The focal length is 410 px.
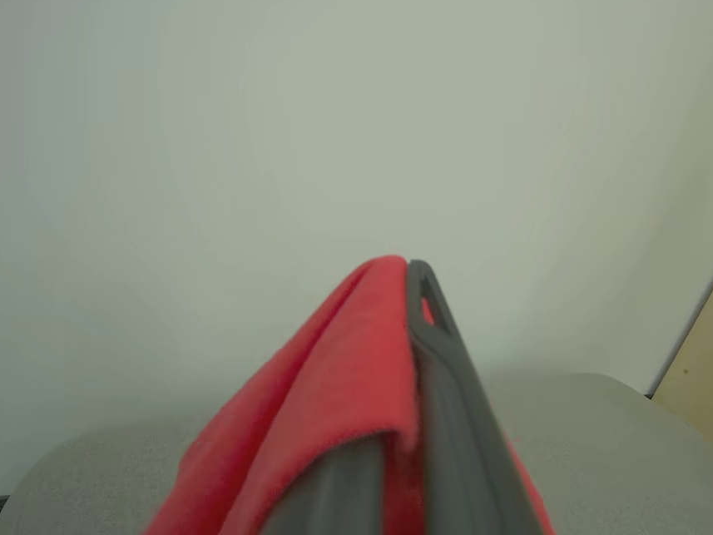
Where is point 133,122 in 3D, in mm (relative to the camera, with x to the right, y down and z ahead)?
(-278, -180, 539)

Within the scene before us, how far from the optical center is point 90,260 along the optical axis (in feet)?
1.909

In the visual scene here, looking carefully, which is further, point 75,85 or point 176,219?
point 176,219

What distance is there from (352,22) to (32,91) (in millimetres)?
391

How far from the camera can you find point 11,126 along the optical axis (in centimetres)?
50.2

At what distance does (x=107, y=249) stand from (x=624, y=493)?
31.11 inches

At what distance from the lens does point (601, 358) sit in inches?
39.69

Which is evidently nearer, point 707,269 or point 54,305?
point 54,305

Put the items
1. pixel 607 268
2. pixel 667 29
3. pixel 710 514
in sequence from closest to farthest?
1. pixel 710 514
2. pixel 667 29
3. pixel 607 268

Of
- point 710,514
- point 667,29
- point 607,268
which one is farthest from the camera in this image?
point 607,268

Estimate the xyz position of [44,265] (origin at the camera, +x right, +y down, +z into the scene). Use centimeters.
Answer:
(-41.5, -0.3, 56.7)

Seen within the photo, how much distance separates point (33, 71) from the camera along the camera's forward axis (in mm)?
492

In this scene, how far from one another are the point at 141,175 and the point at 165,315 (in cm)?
21.0

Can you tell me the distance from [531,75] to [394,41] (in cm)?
24.5

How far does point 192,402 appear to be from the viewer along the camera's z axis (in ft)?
2.343

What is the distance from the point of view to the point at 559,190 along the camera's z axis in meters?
0.760

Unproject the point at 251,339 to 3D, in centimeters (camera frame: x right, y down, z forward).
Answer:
(-17.8, 12.2, 70.4)

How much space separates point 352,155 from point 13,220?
0.451 metres

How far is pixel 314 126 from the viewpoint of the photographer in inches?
23.82

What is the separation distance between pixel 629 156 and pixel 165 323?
34.90 inches

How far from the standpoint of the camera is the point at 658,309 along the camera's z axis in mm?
942

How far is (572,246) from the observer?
32.62 inches

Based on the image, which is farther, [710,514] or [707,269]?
[707,269]
